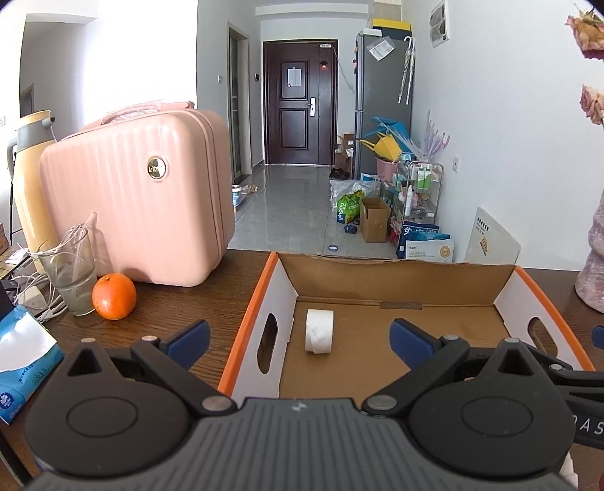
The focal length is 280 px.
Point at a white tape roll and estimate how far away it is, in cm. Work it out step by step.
Location: (319, 321)
Opposite edges: (305, 331), (332, 332)
Size in the image = √((332 - 305)² + (332 - 331)²) = 27 px
Real size ≈ 2.6 cm
Depth = focal length × real size / size in the image = 280 × 2.6 / 27 = 27.0 cm
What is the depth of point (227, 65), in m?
2.678
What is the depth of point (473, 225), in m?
1.285
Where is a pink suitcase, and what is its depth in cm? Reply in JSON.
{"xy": [151, 167], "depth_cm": 28.1}
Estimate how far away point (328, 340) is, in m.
0.266
